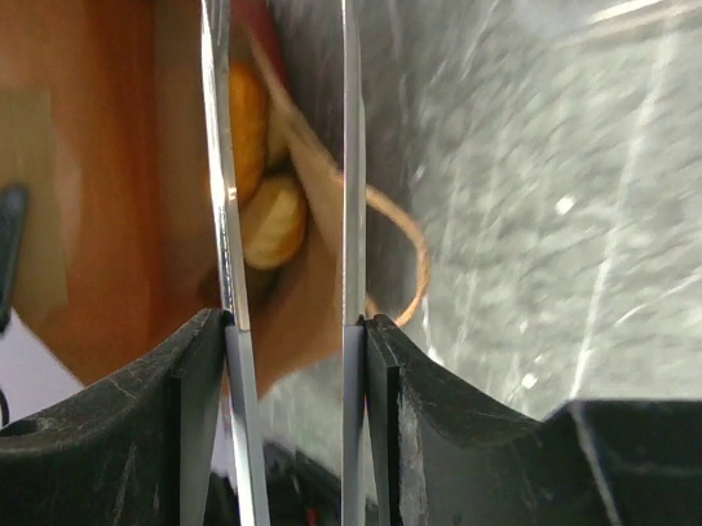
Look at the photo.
(1) Depth to the point at (190,416), please. Answer in a sentence.
Solution: The distance between the lens and the point at (190,416) is 0.098m.
(2) Distance of the point at (266,181) from the lens? Answer in a sentence.
Solution: Measured from the camera, the point at (266,181) is 0.456m away.
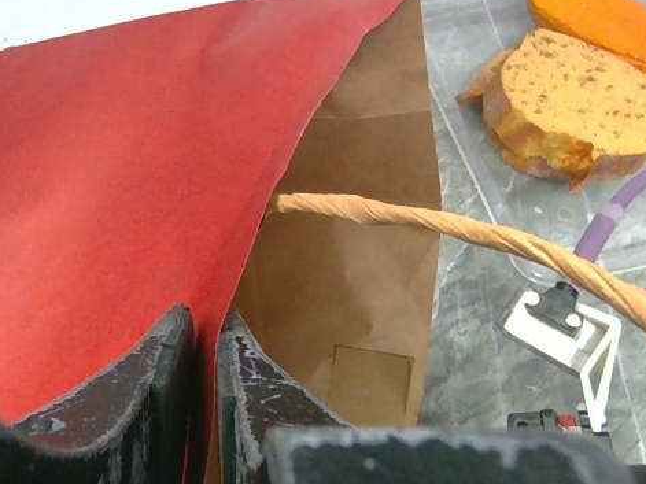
(3) Depth to the point at (508,73), please. Answer in a sentence.
Solution: The distance between the lens and the point at (508,73) is 0.409m.
(4) Distance of the point at (28,311) from the lens? Answer in a sentence.
Solution: Measured from the camera, the point at (28,311) is 0.173m away.
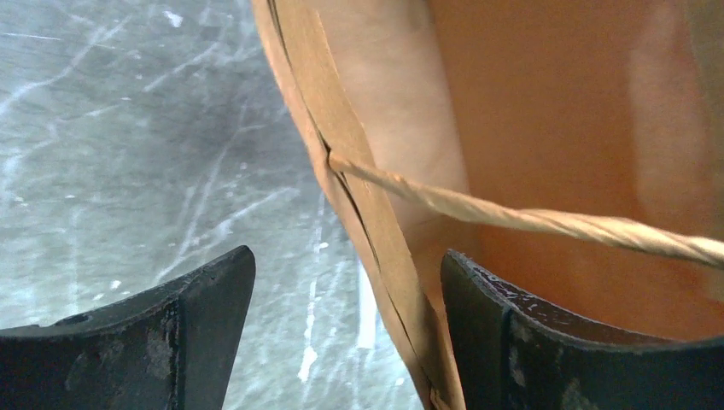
(5) Depth to the point at (481,278), please. Answer in a sentence.
Solution: The distance between the lens and the point at (481,278) is 0.103m.
(6) Distance of the point at (333,271) from the lens? Answer in a sentence.
Solution: Measured from the camera, the point at (333,271) is 0.433m away.
